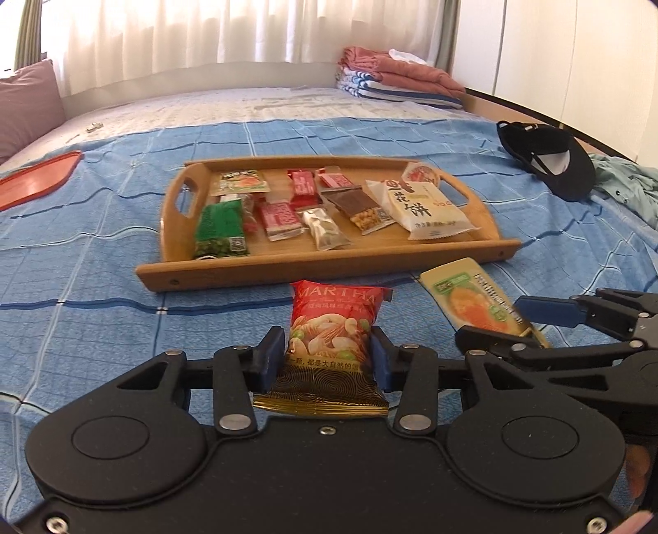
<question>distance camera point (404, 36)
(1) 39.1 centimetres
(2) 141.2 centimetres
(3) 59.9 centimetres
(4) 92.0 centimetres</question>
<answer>2</answer>
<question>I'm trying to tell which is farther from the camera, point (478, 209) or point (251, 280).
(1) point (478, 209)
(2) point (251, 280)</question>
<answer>1</answer>
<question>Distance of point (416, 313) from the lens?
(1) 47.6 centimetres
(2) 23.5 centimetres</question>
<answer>2</answer>
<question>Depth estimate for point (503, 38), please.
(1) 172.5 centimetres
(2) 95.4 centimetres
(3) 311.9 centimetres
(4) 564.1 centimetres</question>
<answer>2</answer>
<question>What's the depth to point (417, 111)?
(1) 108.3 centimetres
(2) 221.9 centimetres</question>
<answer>1</answer>
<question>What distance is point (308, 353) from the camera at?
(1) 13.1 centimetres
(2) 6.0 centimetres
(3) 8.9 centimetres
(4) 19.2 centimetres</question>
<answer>1</answer>
